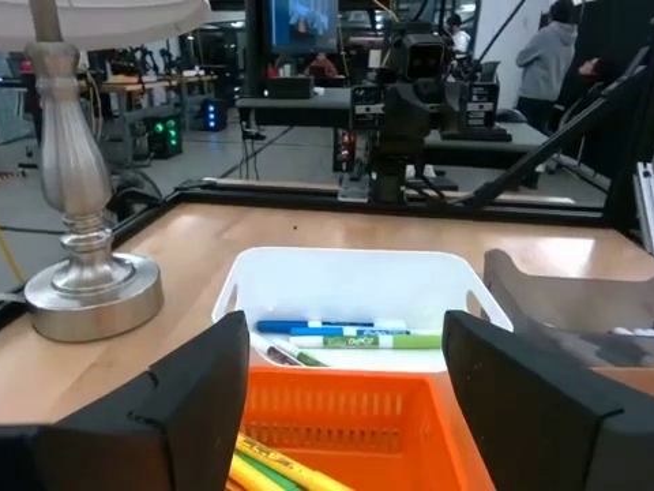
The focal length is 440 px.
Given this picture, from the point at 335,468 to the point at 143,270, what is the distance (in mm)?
281

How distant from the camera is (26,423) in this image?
308 mm

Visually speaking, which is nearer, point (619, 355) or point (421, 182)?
point (619, 355)

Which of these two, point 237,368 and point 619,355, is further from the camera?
point 619,355

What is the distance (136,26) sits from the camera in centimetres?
37.0

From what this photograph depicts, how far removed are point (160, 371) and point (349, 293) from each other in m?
0.336

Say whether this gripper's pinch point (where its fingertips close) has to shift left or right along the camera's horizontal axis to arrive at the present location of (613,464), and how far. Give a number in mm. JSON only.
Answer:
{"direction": "right", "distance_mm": 33}

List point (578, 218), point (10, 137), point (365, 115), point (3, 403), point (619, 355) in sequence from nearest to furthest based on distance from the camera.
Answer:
point (3, 403) < point (619, 355) < point (365, 115) < point (578, 218) < point (10, 137)

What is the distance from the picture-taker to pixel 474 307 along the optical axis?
34.8 cm

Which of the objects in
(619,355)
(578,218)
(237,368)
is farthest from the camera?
(578,218)

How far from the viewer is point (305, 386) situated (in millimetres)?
273

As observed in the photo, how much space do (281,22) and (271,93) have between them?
16.7 centimetres

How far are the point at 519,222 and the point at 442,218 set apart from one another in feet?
0.400

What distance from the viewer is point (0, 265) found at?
2439 mm

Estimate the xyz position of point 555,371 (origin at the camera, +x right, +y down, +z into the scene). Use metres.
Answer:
(0.037, 0.021, 0.074)

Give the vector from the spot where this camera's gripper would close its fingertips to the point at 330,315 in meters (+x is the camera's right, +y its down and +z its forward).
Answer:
(-0.001, 0.045, 0.300)

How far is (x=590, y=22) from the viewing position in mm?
3271

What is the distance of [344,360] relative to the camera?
1.207 feet

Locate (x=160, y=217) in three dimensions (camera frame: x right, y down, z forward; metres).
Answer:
(-0.271, -0.045, 0.700)

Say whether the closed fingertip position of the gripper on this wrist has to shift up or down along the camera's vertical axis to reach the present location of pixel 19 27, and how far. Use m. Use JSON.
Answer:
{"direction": "up", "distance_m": 0.204}

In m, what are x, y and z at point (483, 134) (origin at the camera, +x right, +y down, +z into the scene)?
(0.356, -0.254, 1.033)

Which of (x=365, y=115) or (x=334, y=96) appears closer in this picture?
(x=365, y=115)

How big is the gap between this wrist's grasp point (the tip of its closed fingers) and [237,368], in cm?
3.0

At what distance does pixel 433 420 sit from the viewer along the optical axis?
0.248 metres

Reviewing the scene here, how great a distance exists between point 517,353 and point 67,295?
0.410 metres

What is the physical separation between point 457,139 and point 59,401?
3.145ft

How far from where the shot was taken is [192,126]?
591.8cm
